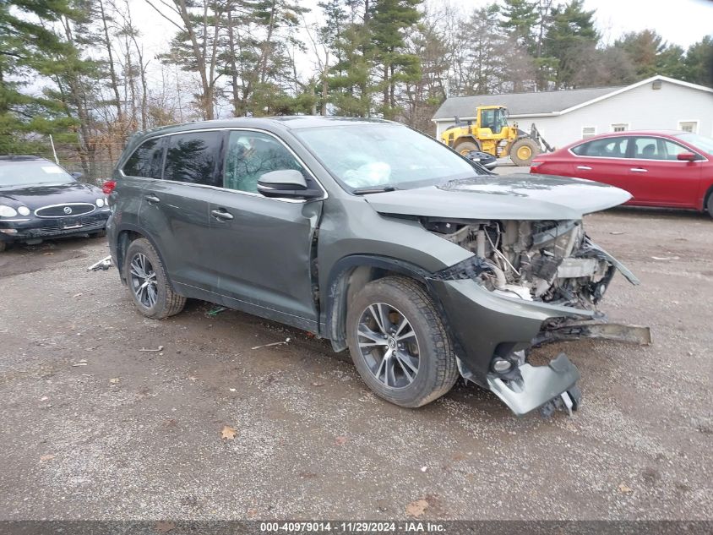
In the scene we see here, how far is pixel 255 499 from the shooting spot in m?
2.57

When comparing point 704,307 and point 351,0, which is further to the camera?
point 351,0

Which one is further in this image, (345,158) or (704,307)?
(704,307)

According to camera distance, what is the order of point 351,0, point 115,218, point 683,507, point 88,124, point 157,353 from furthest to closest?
point 351,0
point 88,124
point 115,218
point 157,353
point 683,507

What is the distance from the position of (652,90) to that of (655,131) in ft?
72.0

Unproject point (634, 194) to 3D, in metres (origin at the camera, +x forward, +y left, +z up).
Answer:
(9.25, -4.86, 1.27)

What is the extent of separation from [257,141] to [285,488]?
248cm

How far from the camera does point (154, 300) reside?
16.6 feet

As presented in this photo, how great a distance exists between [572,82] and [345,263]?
51.2m

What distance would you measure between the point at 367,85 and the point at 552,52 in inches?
1073

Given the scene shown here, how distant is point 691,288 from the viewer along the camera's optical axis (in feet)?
17.9

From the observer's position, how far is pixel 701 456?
8.94 ft

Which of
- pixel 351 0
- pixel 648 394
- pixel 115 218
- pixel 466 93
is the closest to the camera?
pixel 648 394

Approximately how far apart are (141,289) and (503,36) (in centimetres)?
4805

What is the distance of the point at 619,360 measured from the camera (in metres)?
3.83

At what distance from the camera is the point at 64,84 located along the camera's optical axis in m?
23.1

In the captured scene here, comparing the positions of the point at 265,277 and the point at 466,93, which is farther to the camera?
the point at 466,93

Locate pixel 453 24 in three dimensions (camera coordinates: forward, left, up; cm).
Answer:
(4462, -814, 2047)

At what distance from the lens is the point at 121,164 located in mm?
5326

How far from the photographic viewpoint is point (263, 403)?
3465mm

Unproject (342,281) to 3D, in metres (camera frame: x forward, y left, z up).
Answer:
(3.42, 0.09, -0.09)

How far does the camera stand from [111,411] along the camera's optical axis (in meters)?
3.46

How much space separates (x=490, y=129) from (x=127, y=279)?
2185cm
